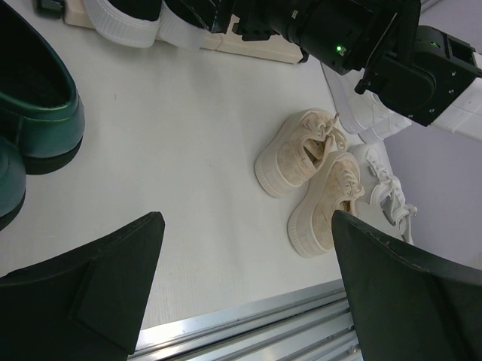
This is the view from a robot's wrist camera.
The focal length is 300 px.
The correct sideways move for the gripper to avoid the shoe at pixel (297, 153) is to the left.
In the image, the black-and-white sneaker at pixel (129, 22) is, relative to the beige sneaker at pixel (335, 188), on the left.
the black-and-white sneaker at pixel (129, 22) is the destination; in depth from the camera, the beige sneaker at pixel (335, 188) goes closer
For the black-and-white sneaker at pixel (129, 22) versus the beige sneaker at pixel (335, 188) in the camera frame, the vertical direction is up.
